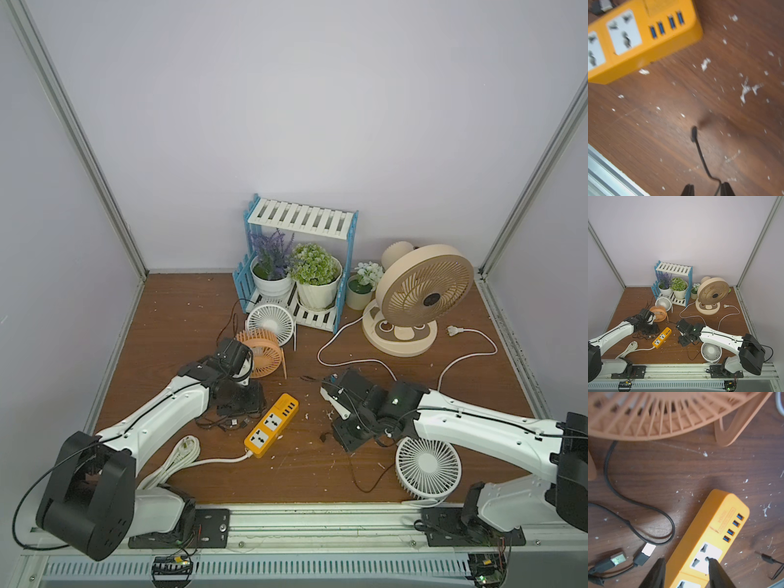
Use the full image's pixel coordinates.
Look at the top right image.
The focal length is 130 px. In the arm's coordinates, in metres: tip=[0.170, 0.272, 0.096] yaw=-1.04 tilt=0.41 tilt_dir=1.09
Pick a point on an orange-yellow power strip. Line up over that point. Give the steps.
Orange-yellow power strip: pixel (632, 40)
Where the gripper would land: (714, 151)
Gap right in the image ~ -0.086 m
Gap up in the image ~ 0.121 m
Image right, in the arm's axes = (cos(yaw), sin(yaw)) = (cos(-1.04), sin(-1.04)) = (0.506, -0.862)
Image up, in the arm's axes = (-sin(yaw), cos(yaw)) = (0.862, 0.506)
Move = gap right * image right + gap up * image up = -0.086 * (0.506, -0.862) + 0.121 * (0.862, 0.506) = (0.061, 0.135) m
Target = tip + move = (0.170, 0.272) + (0.061, 0.135) = (0.231, 0.407) m
Distance to move = sqrt(0.061**2 + 0.135**2) = 0.148 m
Lined up before moving (within 0.02 m)? 0.148 >= 0.02, so no
